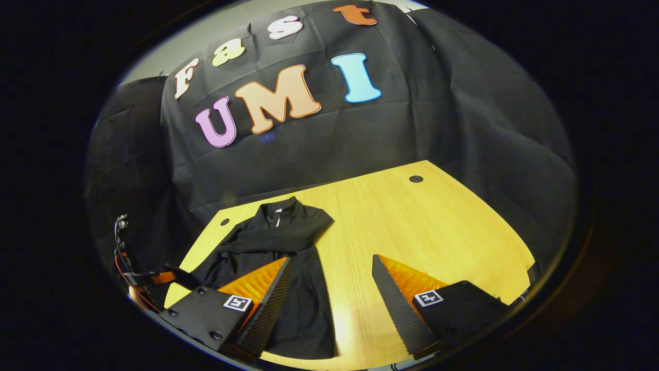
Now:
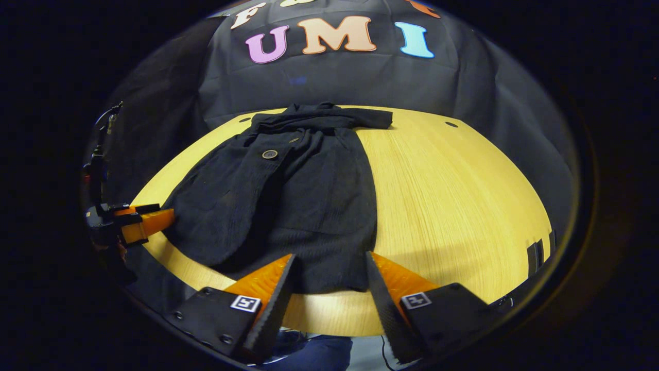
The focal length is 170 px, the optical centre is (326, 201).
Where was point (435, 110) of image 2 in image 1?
[399, 159]
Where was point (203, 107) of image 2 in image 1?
[183, 198]
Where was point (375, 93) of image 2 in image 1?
[336, 162]
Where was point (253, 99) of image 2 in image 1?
[227, 187]
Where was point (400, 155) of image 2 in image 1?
[362, 271]
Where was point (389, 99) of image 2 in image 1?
[350, 163]
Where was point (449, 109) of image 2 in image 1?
[412, 151]
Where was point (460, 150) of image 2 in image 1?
[428, 229]
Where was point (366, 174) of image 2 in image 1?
[332, 306]
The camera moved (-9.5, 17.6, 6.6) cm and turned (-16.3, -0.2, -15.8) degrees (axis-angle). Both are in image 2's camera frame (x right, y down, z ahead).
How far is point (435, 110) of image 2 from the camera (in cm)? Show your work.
Match in image 1: (399, 159)
Lens distortion: too large to triangulate
Depth ~ 56.0 cm
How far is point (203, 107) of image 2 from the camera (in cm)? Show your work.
Match in image 1: (183, 198)
Lens distortion: too large to triangulate
Depth ~ 77.5 cm
